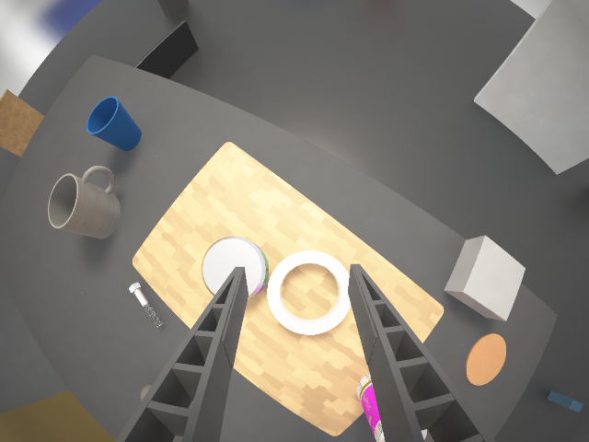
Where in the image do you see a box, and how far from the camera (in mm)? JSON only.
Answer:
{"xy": [486, 278], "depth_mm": 266}

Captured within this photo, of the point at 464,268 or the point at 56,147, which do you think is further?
the point at 56,147

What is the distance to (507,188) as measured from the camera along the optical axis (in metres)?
1.135

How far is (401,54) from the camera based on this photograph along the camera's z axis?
1353 mm

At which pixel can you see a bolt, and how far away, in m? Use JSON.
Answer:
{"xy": [145, 303], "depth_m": 0.321}

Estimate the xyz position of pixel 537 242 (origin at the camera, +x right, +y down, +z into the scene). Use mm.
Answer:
(1499, 133, 1056)

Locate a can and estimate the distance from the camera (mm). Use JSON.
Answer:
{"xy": [231, 257], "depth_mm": 306}

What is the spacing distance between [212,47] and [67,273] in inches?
67.75

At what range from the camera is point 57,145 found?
41.7 centimetres

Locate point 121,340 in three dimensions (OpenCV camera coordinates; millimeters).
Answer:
(-288, 198, 322)

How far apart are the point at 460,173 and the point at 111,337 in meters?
1.546

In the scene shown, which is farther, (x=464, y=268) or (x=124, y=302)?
(x=124, y=302)

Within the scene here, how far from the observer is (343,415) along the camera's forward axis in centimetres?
28.6

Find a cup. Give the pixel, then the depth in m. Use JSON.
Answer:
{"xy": [117, 128], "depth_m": 0.323}

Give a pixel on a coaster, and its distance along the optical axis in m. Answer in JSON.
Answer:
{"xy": [485, 359], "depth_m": 0.283}

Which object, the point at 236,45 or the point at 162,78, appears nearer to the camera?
the point at 162,78

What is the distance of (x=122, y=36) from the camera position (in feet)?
5.297

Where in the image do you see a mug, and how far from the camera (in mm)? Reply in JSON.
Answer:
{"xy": [89, 205], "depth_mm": 291}

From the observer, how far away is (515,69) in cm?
84.3

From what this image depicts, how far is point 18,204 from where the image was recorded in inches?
15.56

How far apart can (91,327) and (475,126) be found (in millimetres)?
1896

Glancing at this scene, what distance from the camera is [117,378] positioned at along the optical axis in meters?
0.308

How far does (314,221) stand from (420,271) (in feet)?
0.548
